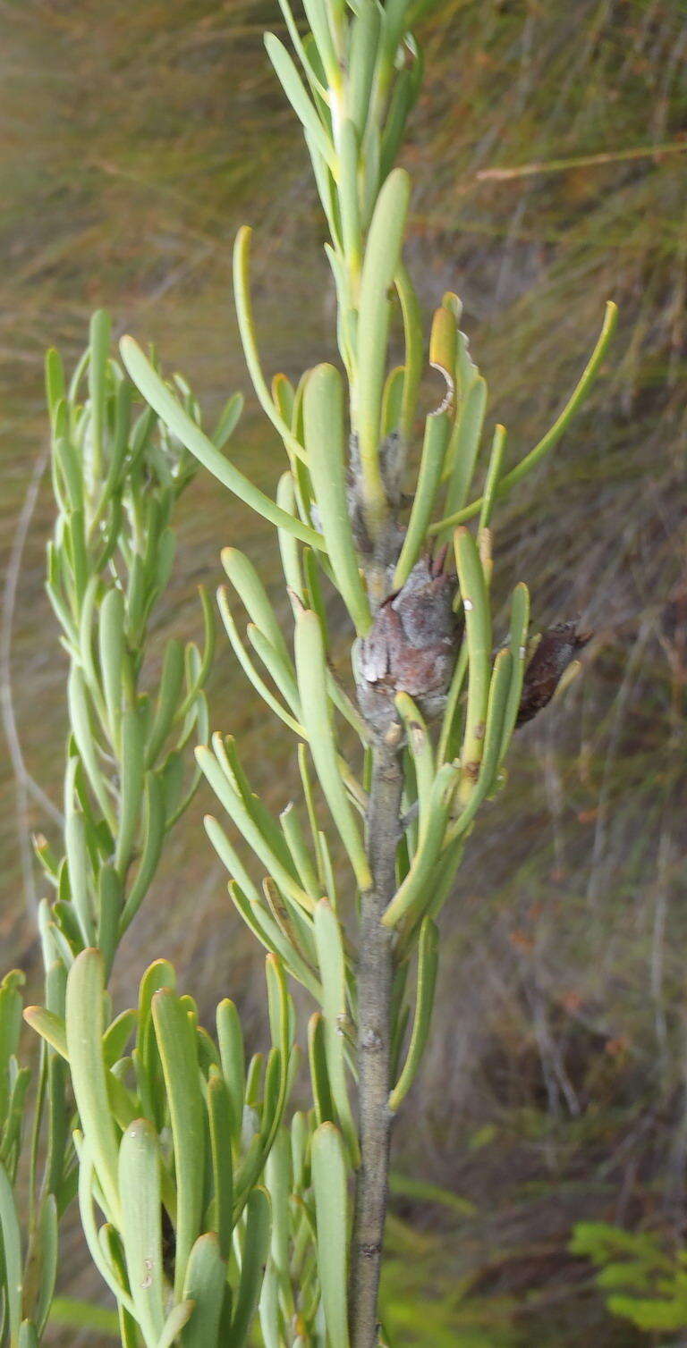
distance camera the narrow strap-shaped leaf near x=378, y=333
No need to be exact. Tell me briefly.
Close to 0.16 m.
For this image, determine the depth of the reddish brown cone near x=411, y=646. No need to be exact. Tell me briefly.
0.16 m.
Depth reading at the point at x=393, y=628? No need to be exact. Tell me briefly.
I'd estimate 0.16 m.
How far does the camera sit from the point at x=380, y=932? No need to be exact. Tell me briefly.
It's about 0.17 m away.
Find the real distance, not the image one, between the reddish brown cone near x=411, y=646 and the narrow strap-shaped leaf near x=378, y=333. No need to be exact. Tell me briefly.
roughly 0.03 m
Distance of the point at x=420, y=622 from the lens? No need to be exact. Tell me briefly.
Its depth is about 0.16 m.
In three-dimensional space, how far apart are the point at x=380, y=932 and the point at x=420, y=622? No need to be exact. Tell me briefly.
Estimated: 0.04 m.
